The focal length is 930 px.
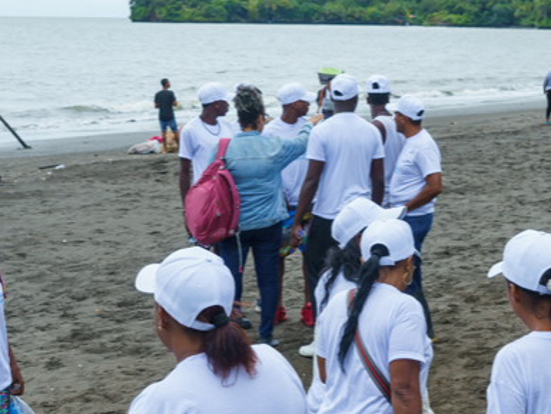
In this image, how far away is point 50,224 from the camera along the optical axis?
45.7ft

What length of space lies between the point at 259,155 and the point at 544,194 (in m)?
8.03

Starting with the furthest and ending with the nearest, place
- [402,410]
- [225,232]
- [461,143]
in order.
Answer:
[461,143], [225,232], [402,410]

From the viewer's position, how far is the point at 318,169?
699 centimetres

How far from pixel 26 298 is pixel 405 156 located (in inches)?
190

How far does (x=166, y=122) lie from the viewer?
23888 millimetres

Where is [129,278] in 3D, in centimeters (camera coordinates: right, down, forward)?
(-164, 82, 1059)

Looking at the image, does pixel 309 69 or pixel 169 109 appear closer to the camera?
pixel 169 109

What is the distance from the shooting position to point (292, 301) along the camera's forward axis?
925 centimetres

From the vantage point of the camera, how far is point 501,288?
355 inches

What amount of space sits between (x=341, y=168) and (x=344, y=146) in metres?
0.16

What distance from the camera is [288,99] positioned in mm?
7660

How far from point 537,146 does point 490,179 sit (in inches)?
171

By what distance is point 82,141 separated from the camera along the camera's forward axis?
27624 mm

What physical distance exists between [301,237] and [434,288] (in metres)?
1.97

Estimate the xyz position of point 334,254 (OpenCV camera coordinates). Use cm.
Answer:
(26, 21, 408)

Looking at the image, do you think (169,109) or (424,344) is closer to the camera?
(424,344)

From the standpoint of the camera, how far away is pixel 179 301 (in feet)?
9.02

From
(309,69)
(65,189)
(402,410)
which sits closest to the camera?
(402,410)

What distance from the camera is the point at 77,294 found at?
10044 mm

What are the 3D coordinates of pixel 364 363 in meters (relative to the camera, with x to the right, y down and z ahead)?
(0.34, 0.59, 3.49)

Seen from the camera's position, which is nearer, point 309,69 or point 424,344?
point 424,344

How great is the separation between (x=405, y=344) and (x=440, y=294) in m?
5.77
